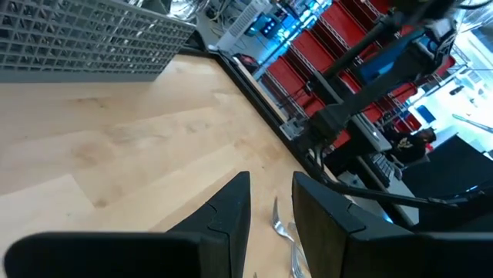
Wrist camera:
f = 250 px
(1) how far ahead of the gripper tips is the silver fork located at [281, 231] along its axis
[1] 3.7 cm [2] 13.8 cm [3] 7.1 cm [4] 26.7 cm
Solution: [4] 26.7 cm
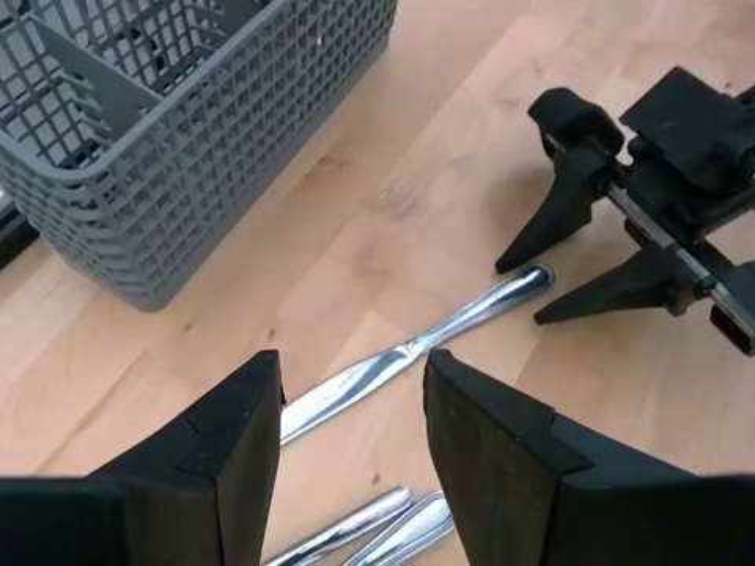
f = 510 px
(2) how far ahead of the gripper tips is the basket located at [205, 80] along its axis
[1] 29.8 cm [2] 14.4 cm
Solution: [2] 14.4 cm
